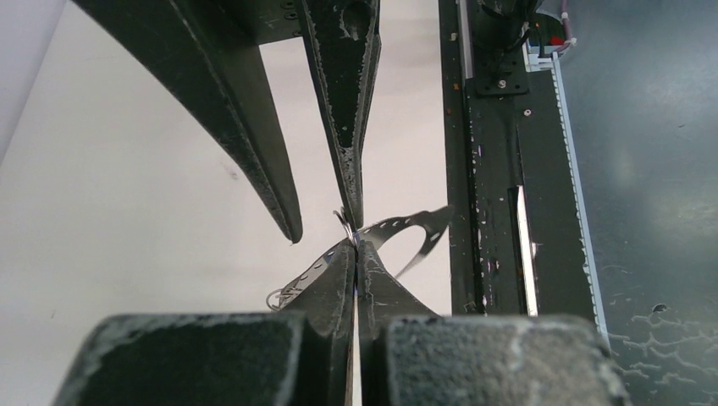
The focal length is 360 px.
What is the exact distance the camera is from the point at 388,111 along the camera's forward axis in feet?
1.715

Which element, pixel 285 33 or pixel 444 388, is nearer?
pixel 444 388

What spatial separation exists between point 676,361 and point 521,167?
0.847 feet

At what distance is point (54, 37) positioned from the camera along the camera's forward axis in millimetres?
670

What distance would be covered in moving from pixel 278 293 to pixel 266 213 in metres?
0.110

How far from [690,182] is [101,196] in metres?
0.791

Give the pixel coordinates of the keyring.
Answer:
(405, 227)

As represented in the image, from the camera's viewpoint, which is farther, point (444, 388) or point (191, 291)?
point (191, 291)

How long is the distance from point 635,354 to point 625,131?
0.270 m

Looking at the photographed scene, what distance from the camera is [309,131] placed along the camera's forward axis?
0.529 metres

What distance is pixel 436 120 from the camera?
510mm

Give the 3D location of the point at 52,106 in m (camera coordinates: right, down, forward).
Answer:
(-0.524, -0.166, 0.613)

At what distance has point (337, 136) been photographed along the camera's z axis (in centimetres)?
11.0

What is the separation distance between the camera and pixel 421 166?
490 millimetres

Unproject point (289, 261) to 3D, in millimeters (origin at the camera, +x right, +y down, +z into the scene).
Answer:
(-92, 74, 468)

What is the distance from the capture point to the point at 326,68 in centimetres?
9.5

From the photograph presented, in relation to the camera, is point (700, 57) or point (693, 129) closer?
point (693, 129)

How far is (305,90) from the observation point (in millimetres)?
554
